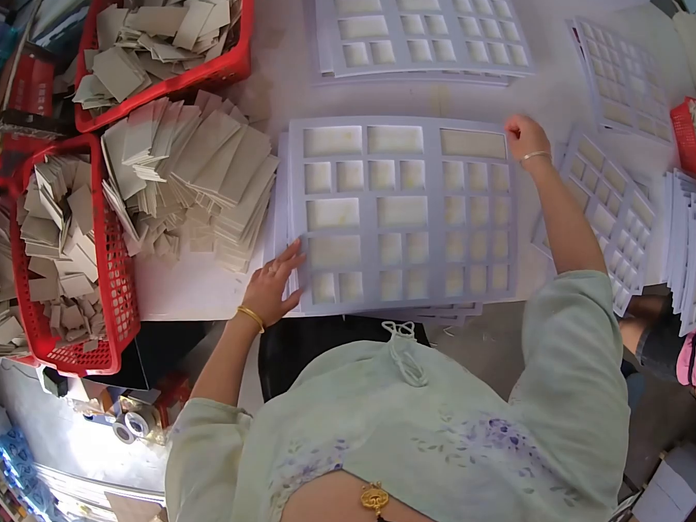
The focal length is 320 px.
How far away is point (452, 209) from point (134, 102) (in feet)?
1.952

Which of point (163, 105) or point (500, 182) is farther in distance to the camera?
point (500, 182)

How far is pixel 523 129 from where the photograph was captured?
451 mm

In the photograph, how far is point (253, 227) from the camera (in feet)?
1.879

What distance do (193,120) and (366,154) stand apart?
30.7 cm

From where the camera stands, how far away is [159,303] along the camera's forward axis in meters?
0.625

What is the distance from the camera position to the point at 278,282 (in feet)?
1.702

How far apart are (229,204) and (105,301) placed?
29.8cm

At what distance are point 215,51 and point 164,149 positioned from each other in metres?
0.219

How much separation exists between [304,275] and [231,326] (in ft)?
0.533

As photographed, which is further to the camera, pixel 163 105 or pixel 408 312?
pixel 408 312

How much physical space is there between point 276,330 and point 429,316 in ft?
1.293

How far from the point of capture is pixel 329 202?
0.550m

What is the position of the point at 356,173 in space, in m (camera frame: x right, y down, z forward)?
(0.014, -0.153, 0.539)

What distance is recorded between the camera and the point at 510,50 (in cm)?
49.3

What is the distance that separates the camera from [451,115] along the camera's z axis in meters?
0.595

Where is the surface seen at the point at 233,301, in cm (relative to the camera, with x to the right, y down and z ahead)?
(-24.1, 8.4, 63.5)

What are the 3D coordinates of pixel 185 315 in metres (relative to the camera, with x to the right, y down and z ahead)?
(-0.362, 0.116, 0.635)

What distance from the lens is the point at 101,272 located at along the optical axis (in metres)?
0.458

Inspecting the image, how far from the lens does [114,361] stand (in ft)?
1.521
